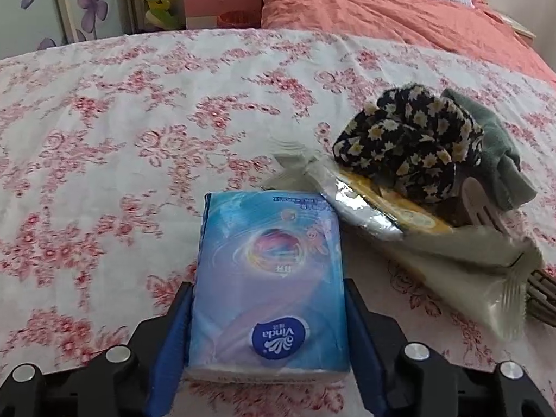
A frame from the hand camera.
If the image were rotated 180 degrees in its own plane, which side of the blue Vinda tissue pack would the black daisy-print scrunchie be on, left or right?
left
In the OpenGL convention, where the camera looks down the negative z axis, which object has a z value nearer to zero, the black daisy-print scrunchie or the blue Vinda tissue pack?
the blue Vinda tissue pack
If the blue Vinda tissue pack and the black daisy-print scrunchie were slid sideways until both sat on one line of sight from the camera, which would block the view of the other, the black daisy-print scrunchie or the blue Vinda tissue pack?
the blue Vinda tissue pack
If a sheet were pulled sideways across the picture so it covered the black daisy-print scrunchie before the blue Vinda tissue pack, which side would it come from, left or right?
right
